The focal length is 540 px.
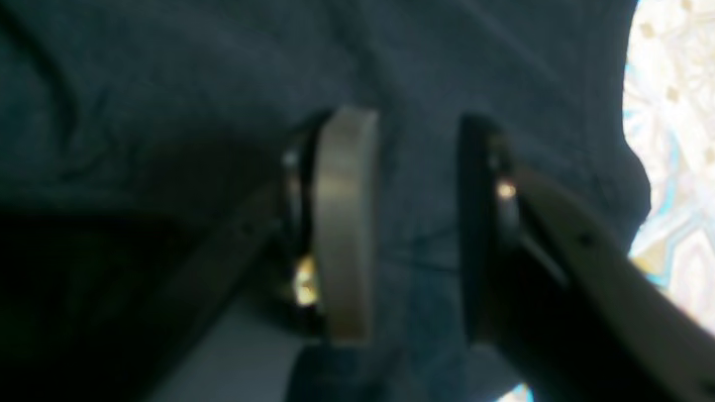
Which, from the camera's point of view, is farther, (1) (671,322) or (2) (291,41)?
(2) (291,41)

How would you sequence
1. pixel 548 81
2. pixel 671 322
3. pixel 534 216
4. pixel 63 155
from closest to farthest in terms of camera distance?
pixel 671 322
pixel 534 216
pixel 63 155
pixel 548 81

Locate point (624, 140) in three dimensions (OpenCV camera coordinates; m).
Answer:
(0.108, -0.025, 0.210)

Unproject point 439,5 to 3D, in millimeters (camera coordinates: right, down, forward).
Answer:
(29, -69, 189)

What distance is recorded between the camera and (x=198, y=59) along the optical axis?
0.164m

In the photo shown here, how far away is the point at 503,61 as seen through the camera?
194 mm

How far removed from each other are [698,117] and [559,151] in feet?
0.307

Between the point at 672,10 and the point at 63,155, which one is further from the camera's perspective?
the point at 672,10

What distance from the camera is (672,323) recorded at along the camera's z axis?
2.39 inches

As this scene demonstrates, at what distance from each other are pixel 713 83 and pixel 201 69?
0.227m

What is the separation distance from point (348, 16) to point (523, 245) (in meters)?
0.123

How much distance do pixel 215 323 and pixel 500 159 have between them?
53 mm

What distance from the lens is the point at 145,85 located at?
159 mm

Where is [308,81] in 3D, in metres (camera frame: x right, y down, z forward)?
(-0.015, -0.038, 0.173)

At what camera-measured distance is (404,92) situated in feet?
0.593

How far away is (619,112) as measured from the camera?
211 millimetres

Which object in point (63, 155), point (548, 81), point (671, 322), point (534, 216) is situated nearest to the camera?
point (671, 322)

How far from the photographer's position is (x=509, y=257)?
0.084 metres

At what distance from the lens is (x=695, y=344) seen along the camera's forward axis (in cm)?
5.8

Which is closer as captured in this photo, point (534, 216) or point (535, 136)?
point (534, 216)

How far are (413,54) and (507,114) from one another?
0.131ft

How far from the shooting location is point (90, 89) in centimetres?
15.4

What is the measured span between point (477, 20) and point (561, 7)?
39 mm
